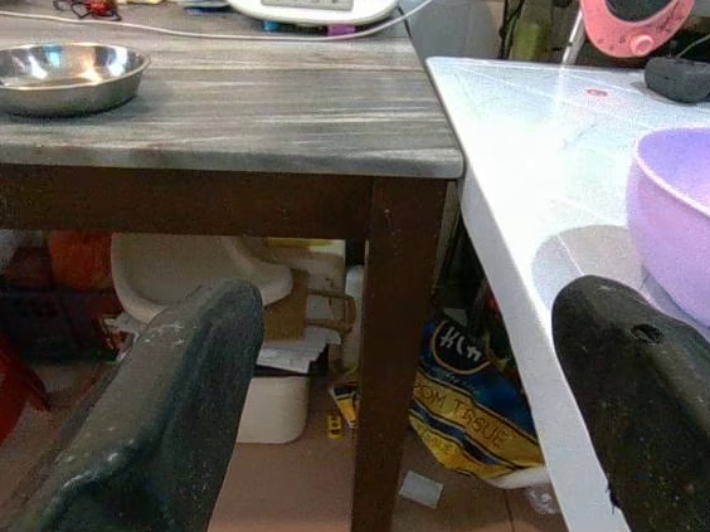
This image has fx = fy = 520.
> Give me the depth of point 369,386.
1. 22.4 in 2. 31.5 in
1
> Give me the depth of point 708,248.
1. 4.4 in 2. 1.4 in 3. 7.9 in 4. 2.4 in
3
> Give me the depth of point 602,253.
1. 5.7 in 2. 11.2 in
2
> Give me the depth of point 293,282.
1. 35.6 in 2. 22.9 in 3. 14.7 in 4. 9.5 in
1
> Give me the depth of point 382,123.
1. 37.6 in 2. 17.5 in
2
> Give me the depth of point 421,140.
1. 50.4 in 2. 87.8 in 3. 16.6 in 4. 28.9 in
3
